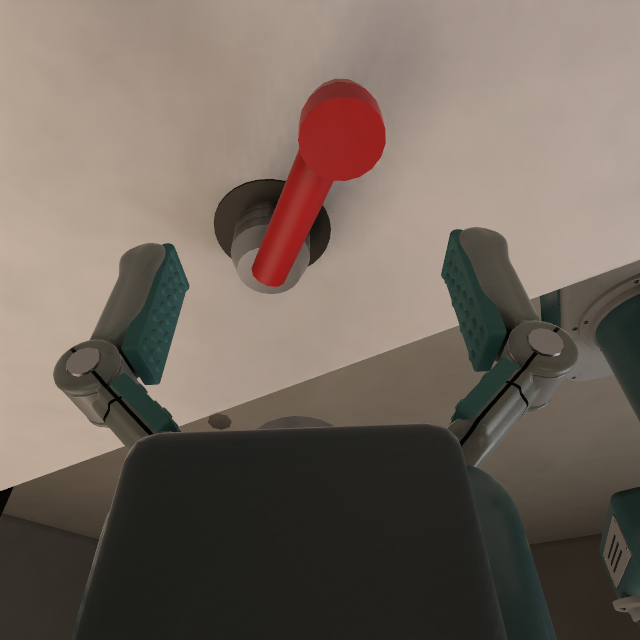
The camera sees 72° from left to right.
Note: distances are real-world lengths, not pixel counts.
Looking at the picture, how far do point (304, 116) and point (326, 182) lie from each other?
0.029 meters

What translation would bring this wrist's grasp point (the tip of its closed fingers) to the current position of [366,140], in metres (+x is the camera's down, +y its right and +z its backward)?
(-0.036, 0.016, -0.012)

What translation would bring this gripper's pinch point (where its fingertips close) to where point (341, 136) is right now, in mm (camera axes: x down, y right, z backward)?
(-37, 8, -11)

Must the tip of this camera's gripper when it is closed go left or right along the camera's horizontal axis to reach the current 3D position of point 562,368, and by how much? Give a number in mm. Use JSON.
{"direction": "right", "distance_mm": 48}

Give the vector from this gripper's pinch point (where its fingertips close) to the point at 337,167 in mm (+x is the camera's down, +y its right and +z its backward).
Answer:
(-30, 7, -18)

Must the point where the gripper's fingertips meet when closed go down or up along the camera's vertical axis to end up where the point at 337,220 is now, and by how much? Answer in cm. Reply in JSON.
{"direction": "up", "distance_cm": 3.0}

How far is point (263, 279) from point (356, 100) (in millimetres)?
86

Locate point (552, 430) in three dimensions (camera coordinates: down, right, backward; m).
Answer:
(0.503, 1.058, -2.012)

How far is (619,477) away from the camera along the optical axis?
8.030 ft

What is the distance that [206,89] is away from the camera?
165 millimetres

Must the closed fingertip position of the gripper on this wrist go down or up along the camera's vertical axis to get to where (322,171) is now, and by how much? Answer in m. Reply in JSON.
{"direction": "up", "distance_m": 0.029}

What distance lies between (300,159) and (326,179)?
1.1 cm

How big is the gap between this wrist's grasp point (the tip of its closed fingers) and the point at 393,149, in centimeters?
9.0

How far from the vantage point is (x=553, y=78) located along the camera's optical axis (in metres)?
0.164

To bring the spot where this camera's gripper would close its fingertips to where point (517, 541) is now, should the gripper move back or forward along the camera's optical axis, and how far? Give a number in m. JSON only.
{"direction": "back", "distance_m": 0.065}

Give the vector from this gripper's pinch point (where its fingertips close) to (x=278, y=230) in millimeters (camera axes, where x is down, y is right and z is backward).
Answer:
(-17, -14, -51)

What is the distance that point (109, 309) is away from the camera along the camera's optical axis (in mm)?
100

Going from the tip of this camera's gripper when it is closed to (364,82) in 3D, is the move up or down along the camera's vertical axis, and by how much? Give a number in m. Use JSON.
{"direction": "up", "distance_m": 0.071}

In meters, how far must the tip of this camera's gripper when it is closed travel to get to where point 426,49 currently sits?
0.095

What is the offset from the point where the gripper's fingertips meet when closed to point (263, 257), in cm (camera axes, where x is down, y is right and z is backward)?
(-0.8, -2.1, -6.2)
